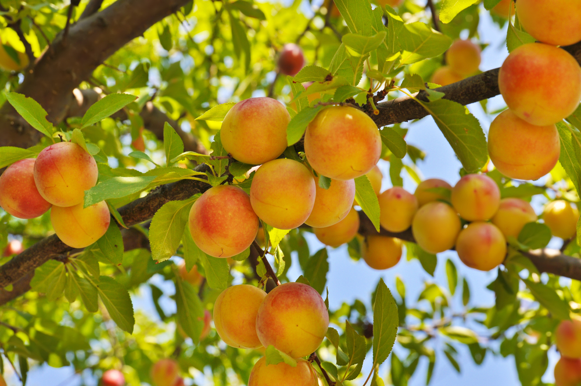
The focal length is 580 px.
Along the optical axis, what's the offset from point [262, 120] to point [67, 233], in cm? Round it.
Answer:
5 centimeters
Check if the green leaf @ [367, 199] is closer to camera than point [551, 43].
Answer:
no
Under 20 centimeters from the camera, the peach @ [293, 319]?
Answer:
no
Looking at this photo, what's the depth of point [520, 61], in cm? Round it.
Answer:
27 centimeters
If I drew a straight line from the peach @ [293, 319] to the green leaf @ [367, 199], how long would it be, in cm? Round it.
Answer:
9 centimeters
